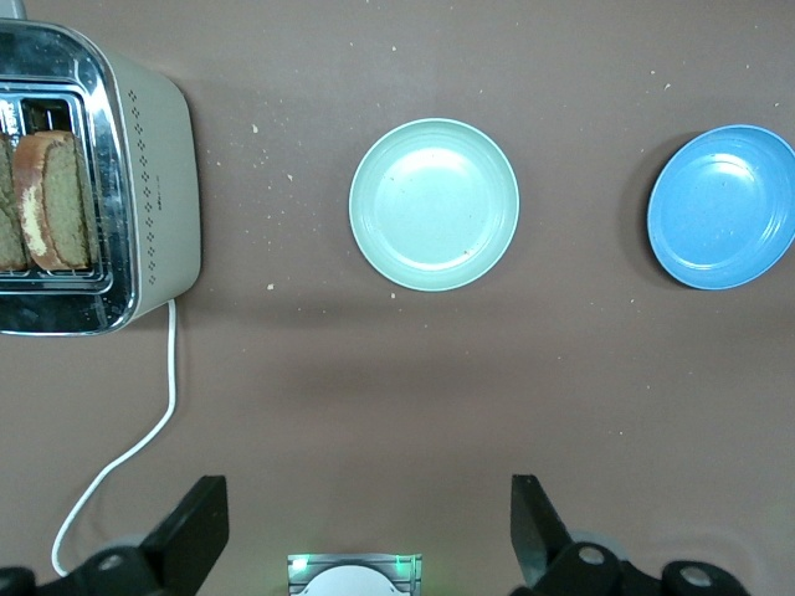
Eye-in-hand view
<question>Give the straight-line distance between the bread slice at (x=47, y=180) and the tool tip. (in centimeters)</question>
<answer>Approximately 33.9 cm.</answer>
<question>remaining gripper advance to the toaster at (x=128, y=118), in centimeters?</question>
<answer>About 24.7 cm along the axis.</answer>
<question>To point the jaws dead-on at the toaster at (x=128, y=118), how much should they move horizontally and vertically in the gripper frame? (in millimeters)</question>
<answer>Go 215 mm left and 194 mm up.</answer>
